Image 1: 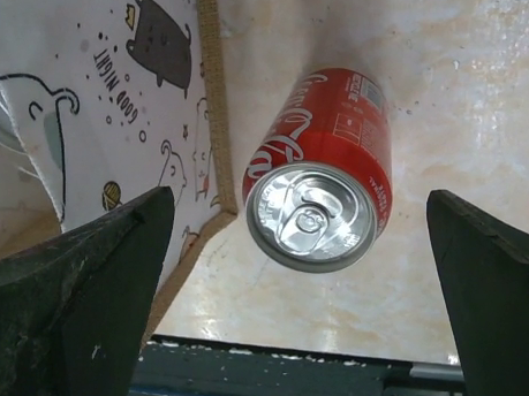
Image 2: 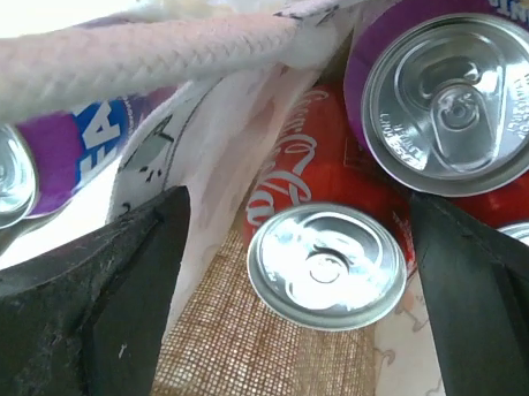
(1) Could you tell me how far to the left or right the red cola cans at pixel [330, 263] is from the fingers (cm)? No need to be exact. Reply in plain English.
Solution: The lateral shift required before the jaws line up with the red cola cans at pixel [330, 263] is 1 cm right.
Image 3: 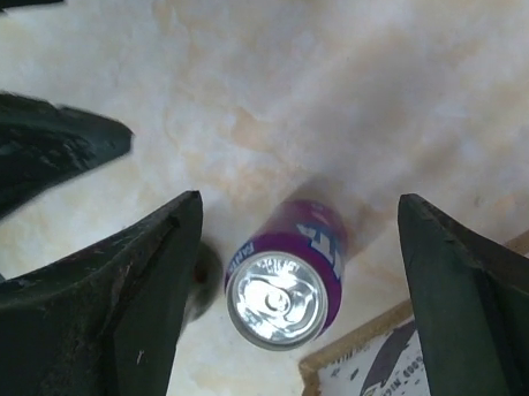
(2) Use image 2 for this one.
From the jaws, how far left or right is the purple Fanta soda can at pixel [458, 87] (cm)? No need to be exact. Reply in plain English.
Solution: Centering the tool tip on the purple Fanta soda can at pixel [458, 87] calls for a sideways translation of 4 cm right.
